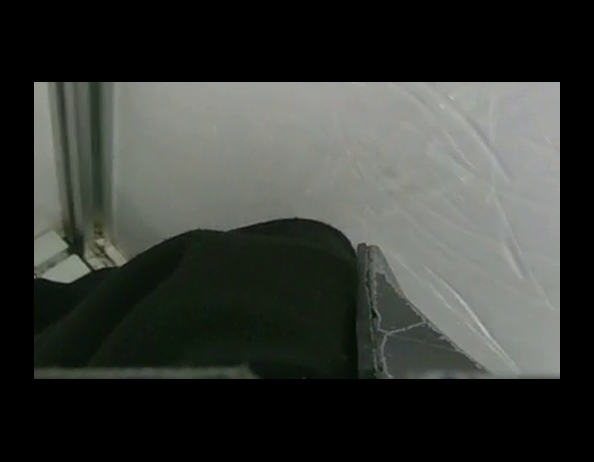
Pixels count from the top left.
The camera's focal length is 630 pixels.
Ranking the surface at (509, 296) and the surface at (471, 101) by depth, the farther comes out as the surface at (509, 296).
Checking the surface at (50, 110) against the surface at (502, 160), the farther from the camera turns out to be the surface at (50, 110).
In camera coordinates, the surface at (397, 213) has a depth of 287mm.
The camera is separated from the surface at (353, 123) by 274mm.
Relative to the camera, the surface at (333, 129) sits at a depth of 287mm.
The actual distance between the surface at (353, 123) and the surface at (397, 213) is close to 46mm.
